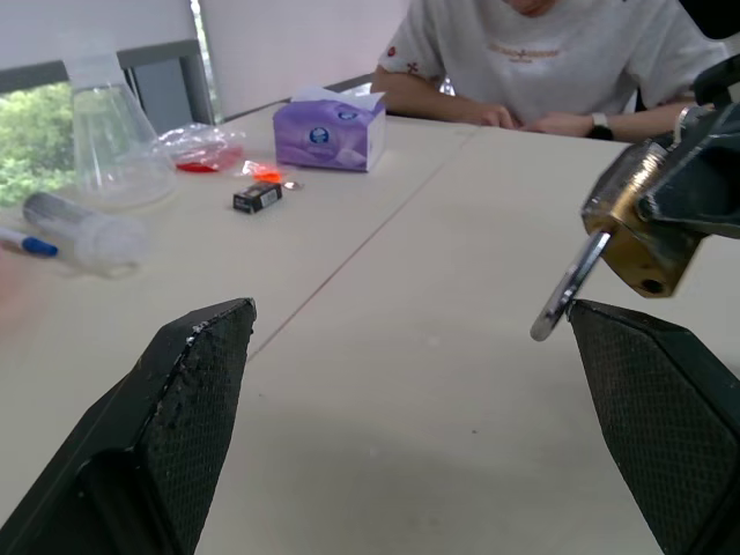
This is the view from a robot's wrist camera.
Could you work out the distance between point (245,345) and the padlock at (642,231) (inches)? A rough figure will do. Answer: 3 inches.
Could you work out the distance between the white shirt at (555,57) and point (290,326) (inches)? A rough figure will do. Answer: 30 inches.
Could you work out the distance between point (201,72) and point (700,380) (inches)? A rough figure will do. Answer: 42 inches.
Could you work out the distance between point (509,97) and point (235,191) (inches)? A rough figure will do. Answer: 24 inches.
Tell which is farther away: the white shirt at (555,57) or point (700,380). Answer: The white shirt at (555,57).
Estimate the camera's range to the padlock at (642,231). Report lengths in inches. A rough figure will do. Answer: 4 inches.
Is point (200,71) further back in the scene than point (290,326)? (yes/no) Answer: Yes.
